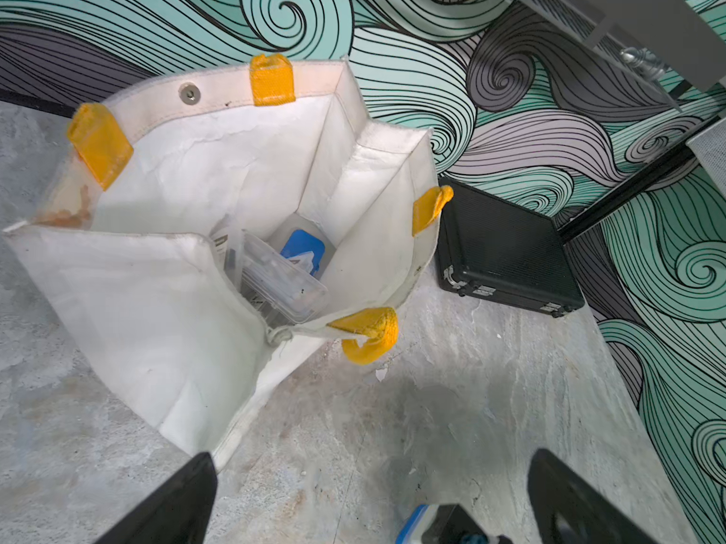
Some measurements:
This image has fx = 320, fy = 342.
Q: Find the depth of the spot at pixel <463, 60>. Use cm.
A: 46.0cm
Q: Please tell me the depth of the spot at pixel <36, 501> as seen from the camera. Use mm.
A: 253mm
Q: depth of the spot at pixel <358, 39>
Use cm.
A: 42.2cm
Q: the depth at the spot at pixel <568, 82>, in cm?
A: 50.6cm
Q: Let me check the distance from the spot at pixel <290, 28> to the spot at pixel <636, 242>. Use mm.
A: 787mm
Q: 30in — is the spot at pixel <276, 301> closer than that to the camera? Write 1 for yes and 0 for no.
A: 1
